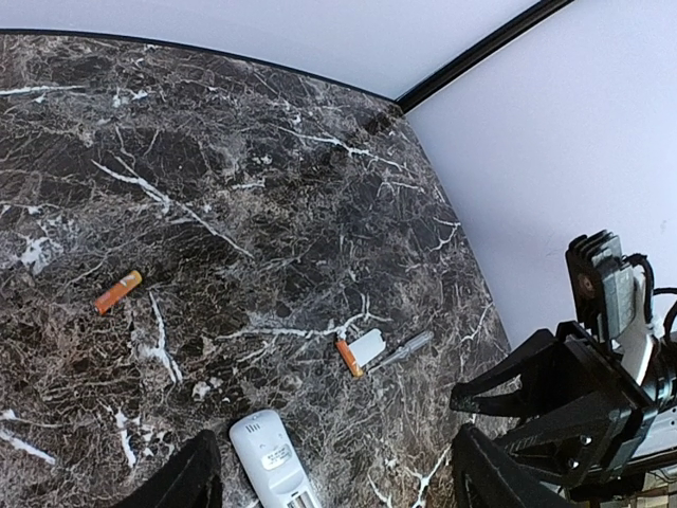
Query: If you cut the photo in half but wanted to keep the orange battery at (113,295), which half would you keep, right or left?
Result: left
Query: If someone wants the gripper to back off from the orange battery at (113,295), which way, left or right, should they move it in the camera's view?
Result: right
